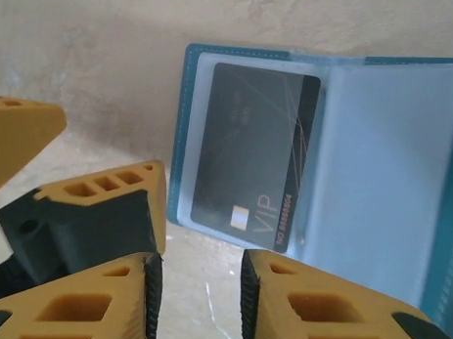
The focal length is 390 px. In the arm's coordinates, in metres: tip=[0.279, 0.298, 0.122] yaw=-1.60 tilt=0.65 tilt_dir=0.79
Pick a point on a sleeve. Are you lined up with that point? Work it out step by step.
Sleeve: at (387, 161)
Going straight down, the gripper lands at: (303, 196)
Offset right in the picture ≈ 0.035 m
Offset up in the picture ≈ 0.018 m
Picture right, in the arm's axes = (cos(yaw), sin(yaw)) = (cos(-1.60), sin(-1.60)) = (-0.029, -1.000)
Picture up, in the arm's axes = (-sin(yaw), cos(yaw)) = (1.000, -0.029)
Move = offset right · picture right + offset up · picture up = 0.035 · (-0.029, -1.000) + 0.018 · (1.000, -0.029) = (0.017, -0.036) m
Goal = tip + move = (0.279, 0.298) + (0.017, -0.036) = (0.296, 0.262) m
Distance to move = √(0.017² + (-0.036)²) = 0.040 m
Lined up (within 0.02 m)? 0.040 ≥ 0.02, so no
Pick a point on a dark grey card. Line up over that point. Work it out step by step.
Dark grey card: at (255, 157)
Going straight down, the gripper lands at: (303, 196)
Offset right in the picture ≈ -0.022 m
Offset up in the picture ≈ 0.016 m
Picture right, in the arm's axes = (cos(yaw), sin(yaw)) = (cos(-1.60), sin(-1.60)) = (-0.029, -1.000)
Picture up, in the arm's axes = (-sin(yaw), cos(yaw)) = (1.000, -0.029)
Move = offset right · picture right + offset up · picture up = -0.022 · (-0.029, -1.000) + 0.016 · (1.000, -0.029) = (0.017, 0.022) m
Goal = tip + move = (0.279, 0.298) + (0.017, 0.022) = (0.296, 0.320) m
Distance to move = √(0.017² + 0.022²) = 0.028 m
Lined up before moving (within 0.02 m)? 0.028 ≥ 0.02, so no
